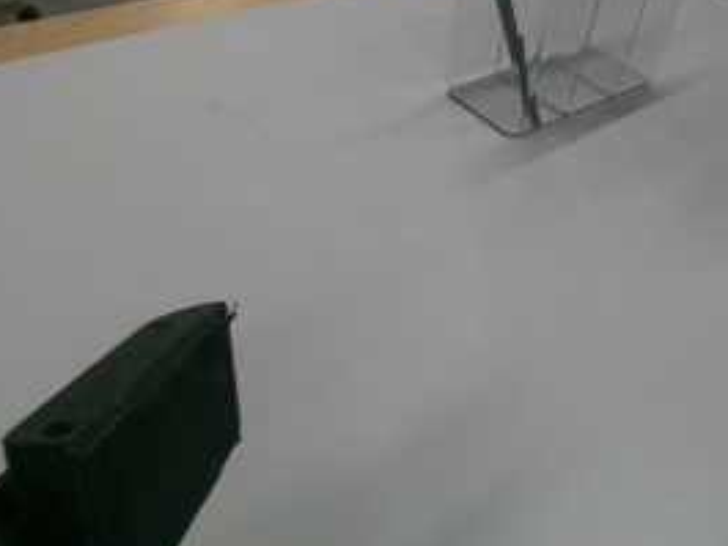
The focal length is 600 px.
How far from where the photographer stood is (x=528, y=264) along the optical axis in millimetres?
248

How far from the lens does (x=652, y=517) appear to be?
17.2 cm

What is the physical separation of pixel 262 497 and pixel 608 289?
157 millimetres

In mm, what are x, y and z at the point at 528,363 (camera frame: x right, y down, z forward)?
(61, 33, 213)

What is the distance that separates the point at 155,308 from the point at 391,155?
0.136 metres

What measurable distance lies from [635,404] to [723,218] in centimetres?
12.9

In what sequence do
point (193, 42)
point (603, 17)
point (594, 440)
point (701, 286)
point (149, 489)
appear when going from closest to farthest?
point (149, 489)
point (594, 440)
point (701, 286)
point (603, 17)
point (193, 42)

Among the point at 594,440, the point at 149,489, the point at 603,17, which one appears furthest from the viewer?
the point at 603,17

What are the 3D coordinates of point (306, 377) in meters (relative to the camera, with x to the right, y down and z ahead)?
(-0.019, 0.037, 0.211)

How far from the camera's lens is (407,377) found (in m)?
0.210

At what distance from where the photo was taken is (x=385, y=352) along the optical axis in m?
0.217

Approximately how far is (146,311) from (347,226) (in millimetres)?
88

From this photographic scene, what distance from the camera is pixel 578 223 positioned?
267 millimetres

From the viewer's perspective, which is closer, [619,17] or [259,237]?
[259,237]

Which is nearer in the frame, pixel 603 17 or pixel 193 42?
pixel 603 17

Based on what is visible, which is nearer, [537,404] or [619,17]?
[537,404]

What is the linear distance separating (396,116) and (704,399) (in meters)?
0.209

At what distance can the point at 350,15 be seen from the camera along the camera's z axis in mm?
415

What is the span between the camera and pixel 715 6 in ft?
1.483

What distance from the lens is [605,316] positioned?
0.748 ft

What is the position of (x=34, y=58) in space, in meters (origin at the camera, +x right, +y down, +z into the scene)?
(-0.181, -0.119, 0.358)

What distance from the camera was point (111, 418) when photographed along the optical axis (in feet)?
0.218

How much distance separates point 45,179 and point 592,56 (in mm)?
273
